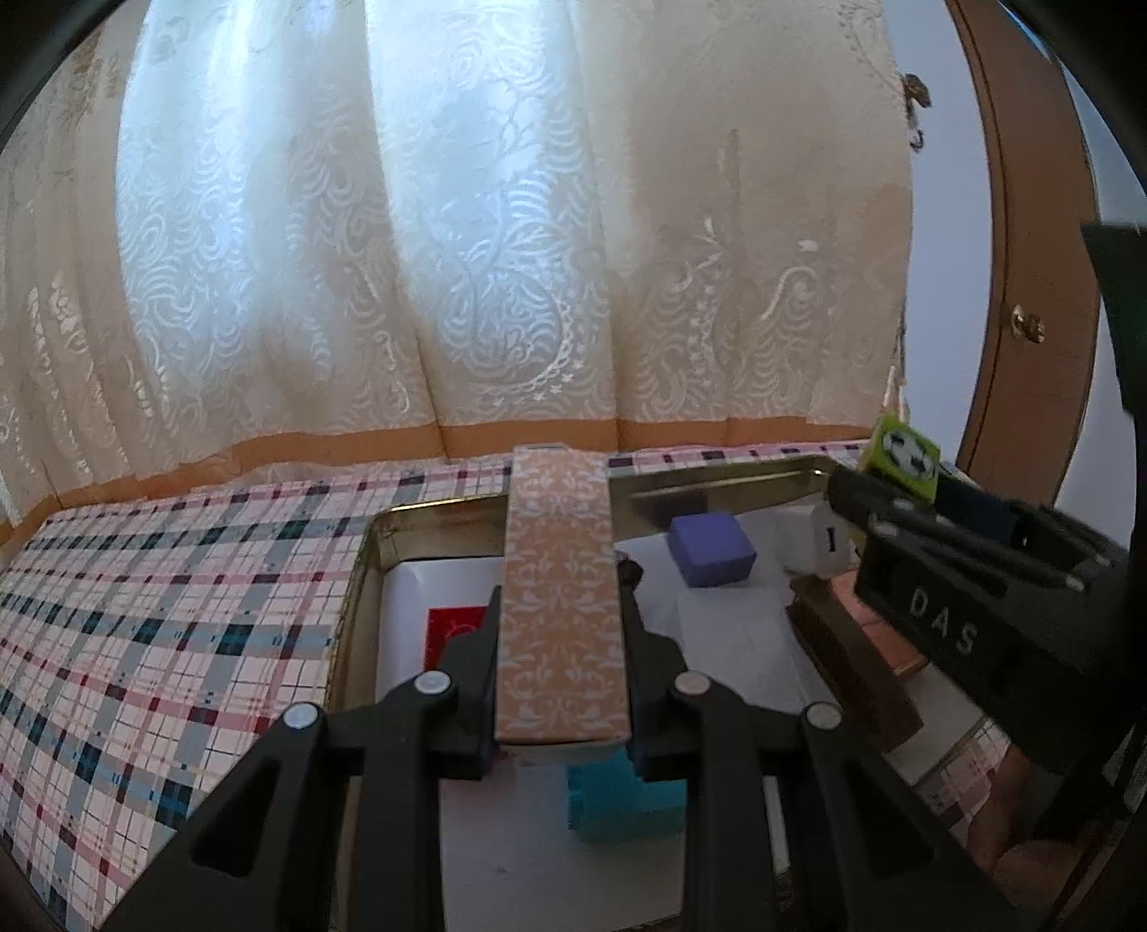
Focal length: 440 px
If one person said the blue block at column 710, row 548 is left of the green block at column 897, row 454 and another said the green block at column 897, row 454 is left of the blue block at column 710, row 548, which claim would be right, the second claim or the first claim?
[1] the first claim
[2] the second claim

1

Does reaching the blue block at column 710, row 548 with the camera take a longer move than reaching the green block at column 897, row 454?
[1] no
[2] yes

2

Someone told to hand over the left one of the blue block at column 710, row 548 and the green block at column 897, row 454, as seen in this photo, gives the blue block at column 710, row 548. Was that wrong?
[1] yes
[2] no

2

